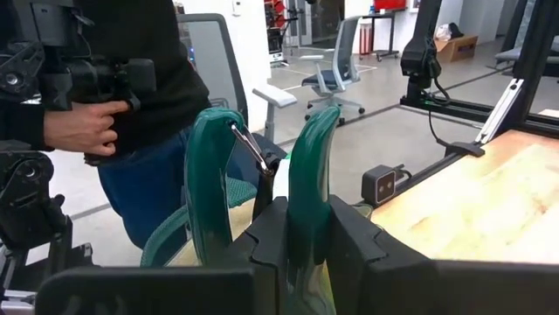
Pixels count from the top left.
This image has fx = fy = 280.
<question>Is the person @ (157, 115) more remote from the camera than point (300, 225)? Reply YES or NO.</question>
<answer>YES.</answer>
<question>Estimate the distance from the camera to the teal-handled pruners @ (210, 175). I need it in meters. Leave out the unit.</question>
<answer>0.089</answer>
<question>If you stretched a string from the person @ (157, 115) straight to the teal-handled pruners @ (210, 175), how long would it be? I need it in meters. Leave out the unit.</question>
<answer>0.569</answer>
<question>How far do you reckon point (365, 199) is from point (417, 74)? I need it in meters. Leave out the unit.</question>
<answer>0.501</answer>
<question>At what distance from the camera does point (539, 246) appear? I need it in meters. Leave out the unit.</question>
<answer>0.336</answer>
